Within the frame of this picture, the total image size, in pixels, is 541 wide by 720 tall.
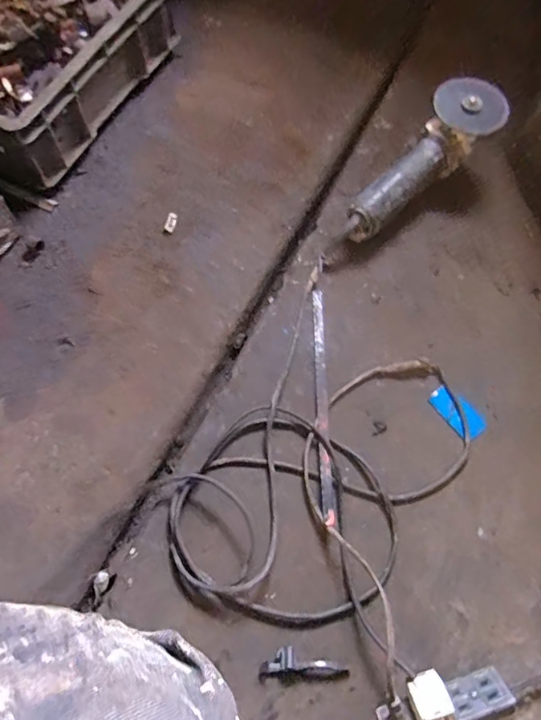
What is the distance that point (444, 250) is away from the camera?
685mm

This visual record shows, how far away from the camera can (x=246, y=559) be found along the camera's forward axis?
514mm

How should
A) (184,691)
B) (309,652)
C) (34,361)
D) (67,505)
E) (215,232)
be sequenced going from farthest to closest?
(215,232) → (34,361) → (67,505) → (309,652) → (184,691)

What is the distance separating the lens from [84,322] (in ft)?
2.062

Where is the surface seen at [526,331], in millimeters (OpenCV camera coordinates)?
(341, -38, 648)

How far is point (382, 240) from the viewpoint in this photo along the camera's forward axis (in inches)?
27.04

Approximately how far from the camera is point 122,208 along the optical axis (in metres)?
0.693

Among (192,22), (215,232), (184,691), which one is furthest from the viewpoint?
(192,22)

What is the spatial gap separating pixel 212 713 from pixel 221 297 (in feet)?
1.670

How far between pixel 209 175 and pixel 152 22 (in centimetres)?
27.5

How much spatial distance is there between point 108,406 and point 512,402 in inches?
19.60

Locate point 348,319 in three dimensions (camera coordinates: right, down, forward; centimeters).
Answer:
(10.4, -5.4, 64.7)

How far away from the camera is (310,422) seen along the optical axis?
1.919ft

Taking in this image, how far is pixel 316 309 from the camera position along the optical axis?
2.119 ft

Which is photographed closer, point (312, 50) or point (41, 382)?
point (41, 382)

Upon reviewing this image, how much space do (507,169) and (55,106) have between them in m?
0.647

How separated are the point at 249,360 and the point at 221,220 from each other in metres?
0.222

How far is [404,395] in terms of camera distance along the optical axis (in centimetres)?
60.7

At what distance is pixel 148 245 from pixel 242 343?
7.82 inches

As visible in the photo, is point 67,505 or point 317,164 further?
point 317,164

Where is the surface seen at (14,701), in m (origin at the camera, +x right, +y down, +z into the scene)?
(-0.097, 0.130, 0.185)

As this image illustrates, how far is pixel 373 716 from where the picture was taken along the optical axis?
1.579ft

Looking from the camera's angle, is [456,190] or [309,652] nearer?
[309,652]
